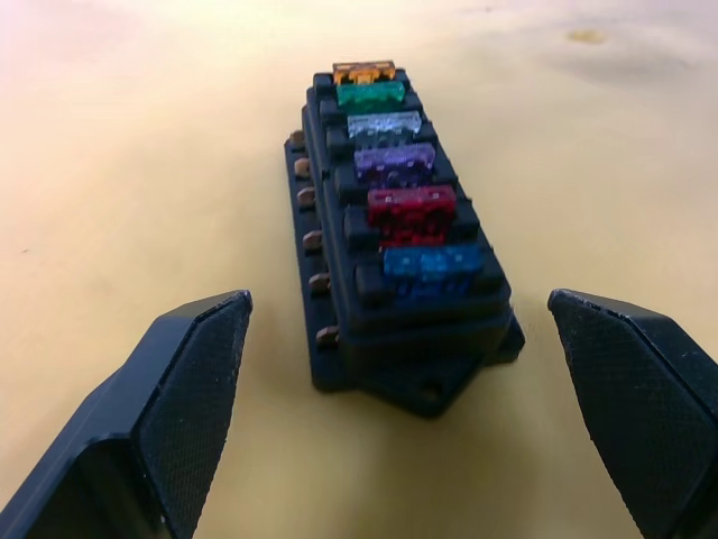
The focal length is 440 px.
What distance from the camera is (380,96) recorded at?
0.441 ft

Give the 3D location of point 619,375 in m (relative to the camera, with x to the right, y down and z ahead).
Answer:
(0.046, 0.018, 0.076)

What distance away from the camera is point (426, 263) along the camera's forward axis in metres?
0.092

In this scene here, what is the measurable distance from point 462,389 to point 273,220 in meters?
0.082

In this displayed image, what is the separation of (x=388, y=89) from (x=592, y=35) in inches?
7.27

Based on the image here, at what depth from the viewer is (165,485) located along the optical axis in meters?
0.061

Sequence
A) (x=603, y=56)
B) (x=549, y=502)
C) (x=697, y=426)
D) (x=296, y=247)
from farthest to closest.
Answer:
(x=603, y=56) > (x=296, y=247) > (x=549, y=502) > (x=697, y=426)

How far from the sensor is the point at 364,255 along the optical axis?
100 mm

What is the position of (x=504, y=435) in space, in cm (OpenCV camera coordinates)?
(3.4, 3.8, 10.2)

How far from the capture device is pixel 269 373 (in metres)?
0.111

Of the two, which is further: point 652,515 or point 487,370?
point 487,370

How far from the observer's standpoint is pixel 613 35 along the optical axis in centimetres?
24.9

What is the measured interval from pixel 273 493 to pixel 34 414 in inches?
2.36

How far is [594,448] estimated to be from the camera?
0.097m

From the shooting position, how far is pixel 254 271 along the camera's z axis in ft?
0.435

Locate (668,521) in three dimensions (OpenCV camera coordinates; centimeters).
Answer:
(4.5, 3.7, 6.4)

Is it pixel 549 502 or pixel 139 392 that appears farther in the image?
pixel 549 502

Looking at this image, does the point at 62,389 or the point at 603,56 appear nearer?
the point at 62,389

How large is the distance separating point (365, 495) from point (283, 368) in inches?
1.42

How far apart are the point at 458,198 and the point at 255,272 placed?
0.205 ft

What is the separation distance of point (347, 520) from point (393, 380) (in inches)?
1.17

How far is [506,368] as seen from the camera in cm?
11.3

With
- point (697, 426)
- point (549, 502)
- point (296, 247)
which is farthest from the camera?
point (296, 247)
